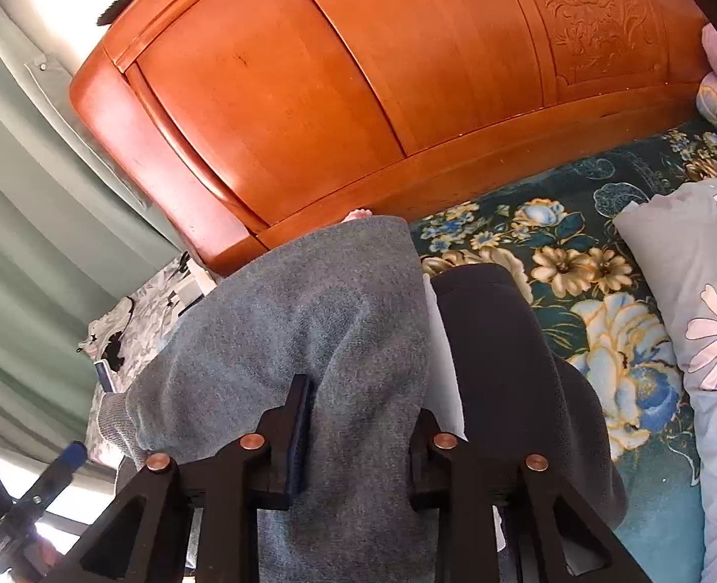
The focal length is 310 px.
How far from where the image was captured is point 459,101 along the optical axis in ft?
1.199

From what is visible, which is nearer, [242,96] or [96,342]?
[242,96]

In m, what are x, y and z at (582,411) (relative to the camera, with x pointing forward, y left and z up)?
(0.130, -0.127, -0.065)

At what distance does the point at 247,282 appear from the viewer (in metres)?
0.151

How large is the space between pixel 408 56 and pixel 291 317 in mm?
379

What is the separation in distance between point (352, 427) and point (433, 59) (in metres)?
0.429

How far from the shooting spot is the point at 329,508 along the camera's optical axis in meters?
0.069

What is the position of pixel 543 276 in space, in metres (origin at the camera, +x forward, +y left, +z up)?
(0.359, -0.246, 0.021)

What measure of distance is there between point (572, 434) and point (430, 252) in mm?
377

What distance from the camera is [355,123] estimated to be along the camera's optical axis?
0.385 metres

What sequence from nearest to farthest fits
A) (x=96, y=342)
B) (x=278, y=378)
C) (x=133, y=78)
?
(x=278, y=378)
(x=133, y=78)
(x=96, y=342)

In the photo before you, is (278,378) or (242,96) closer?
(278,378)

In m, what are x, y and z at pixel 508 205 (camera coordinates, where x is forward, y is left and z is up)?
(0.447, -0.244, 0.140)

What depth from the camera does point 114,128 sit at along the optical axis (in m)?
0.343

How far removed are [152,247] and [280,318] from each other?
78.2 cm

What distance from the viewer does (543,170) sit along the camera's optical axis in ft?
1.477

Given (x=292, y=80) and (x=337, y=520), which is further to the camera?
(x=292, y=80)

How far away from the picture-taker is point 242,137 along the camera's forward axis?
37.6cm

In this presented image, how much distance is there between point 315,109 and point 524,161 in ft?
1.145

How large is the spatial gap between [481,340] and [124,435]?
230 millimetres

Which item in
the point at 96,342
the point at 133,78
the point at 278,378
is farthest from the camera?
the point at 96,342

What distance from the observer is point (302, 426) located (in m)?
0.083

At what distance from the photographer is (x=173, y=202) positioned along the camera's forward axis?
463 millimetres
